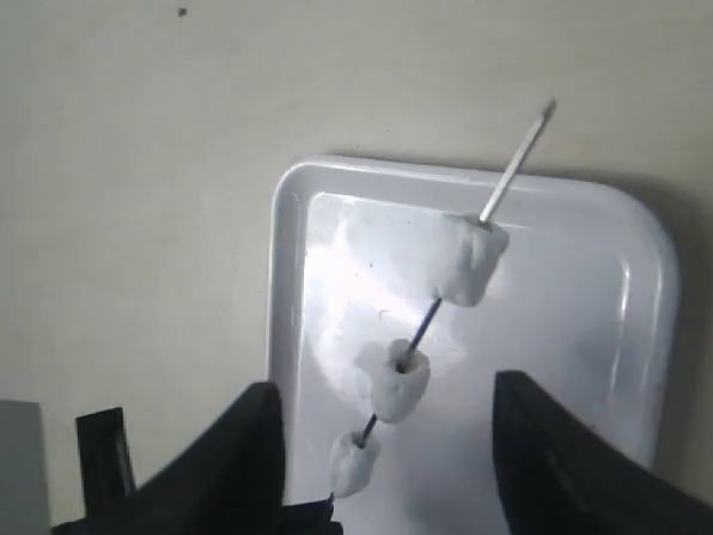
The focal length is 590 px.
Input: Tell me the distance from the camera to the thin metal skewer at pixel (543, 116).
Output: Roughly 21.5 cm from the viewpoint.
Input: How much up or down, in gripper terms, separates the jaws' aim from the thin metal skewer at pixel (543, 116)?
Output: It's 4.8 cm up.
Input: does the gripper need to shift left to line up with the thin metal skewer at pixel (543, 116)
Output: No
